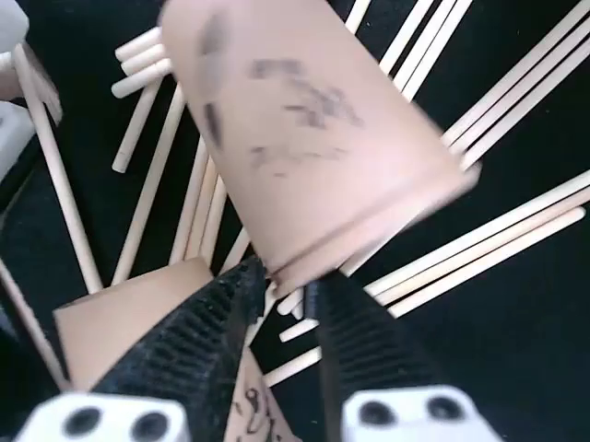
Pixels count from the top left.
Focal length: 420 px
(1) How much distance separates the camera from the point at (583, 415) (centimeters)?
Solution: 20.6cm.
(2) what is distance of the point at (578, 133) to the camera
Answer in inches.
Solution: 7.7in or so.
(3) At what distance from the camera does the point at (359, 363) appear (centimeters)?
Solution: I'd estimate 9.2cm.
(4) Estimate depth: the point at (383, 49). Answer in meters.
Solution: Close to 0.185m.
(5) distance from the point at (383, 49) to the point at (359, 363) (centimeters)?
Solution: I get 14.3cm.
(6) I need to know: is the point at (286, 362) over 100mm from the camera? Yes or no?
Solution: yes
